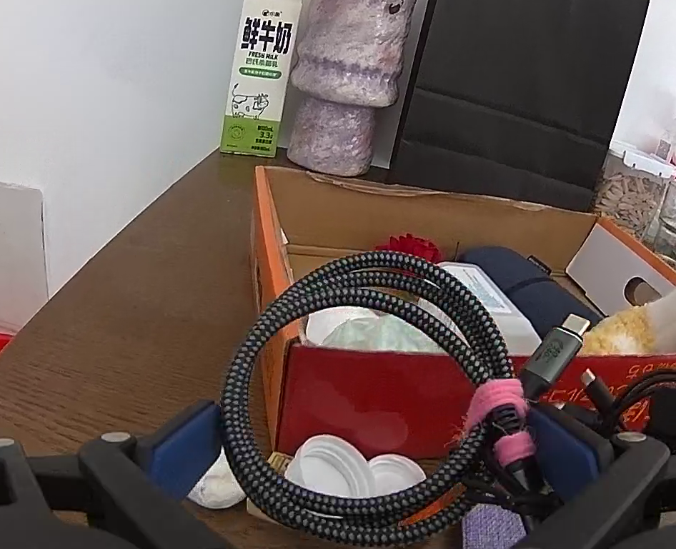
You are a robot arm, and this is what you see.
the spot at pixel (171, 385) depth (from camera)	28 cm
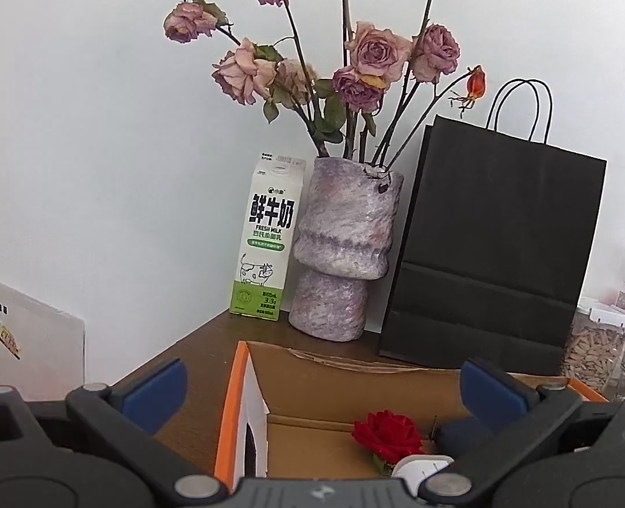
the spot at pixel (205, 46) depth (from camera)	68 cm
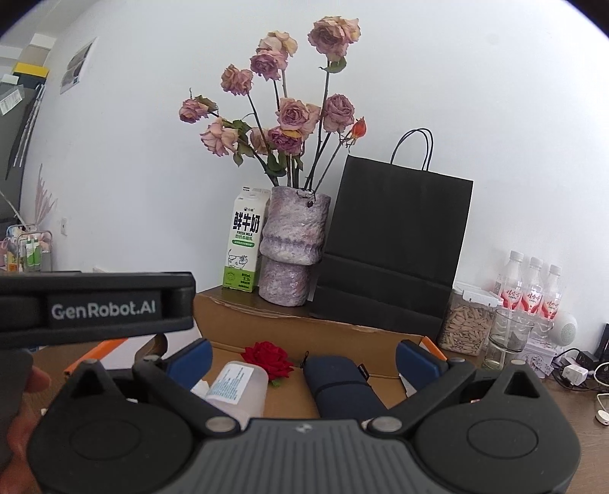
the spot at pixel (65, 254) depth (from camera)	107 cm
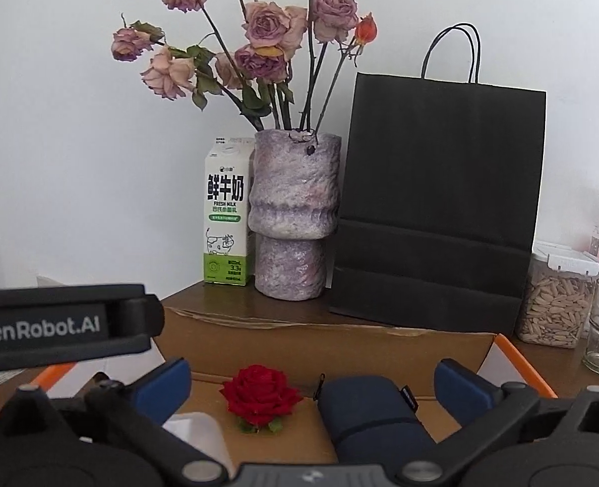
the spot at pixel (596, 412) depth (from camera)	6 cm
